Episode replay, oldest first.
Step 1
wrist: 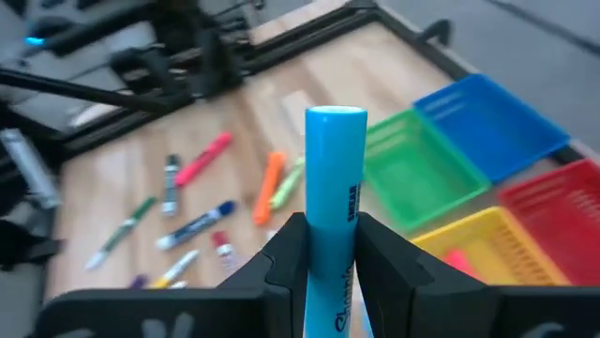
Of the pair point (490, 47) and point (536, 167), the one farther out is point (490, 47).
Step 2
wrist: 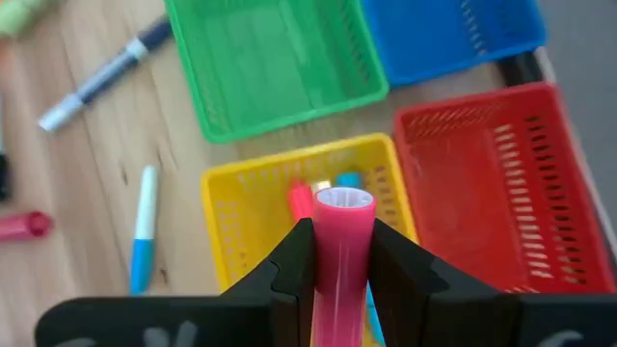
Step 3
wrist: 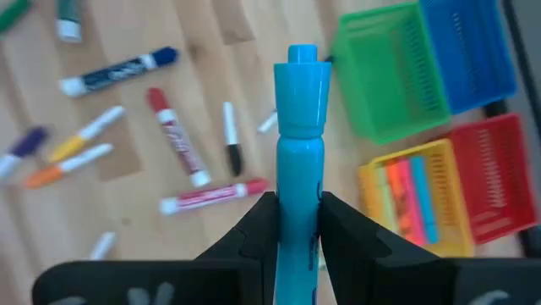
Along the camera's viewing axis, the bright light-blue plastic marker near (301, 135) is nine centimetres out.
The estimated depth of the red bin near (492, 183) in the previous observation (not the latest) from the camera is twenty-four centimetres.
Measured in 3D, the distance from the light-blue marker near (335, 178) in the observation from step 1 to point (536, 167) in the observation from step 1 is forty-three centimetres.
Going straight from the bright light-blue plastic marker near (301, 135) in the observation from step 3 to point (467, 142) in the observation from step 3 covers forty-two centimetres.
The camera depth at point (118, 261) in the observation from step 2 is twenty-two centimetres.
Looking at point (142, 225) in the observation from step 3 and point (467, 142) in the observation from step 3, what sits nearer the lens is point (142, 225) in the observation from step 3.
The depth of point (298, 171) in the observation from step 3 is nine centimetres.
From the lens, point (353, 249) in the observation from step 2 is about nine centimetres away.
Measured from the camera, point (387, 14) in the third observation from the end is sixty-four centimetres away.
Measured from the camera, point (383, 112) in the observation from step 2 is twenty-four centimetres away.
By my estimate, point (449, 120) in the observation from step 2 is twenty-two centimetres from the camera.
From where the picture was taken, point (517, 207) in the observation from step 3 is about thirty-eight centimetres away.
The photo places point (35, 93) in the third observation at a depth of twenty-nine centimetres.
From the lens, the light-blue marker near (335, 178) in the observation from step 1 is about nine centimetres away.
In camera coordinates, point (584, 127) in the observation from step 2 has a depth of twenty-six centimetres.
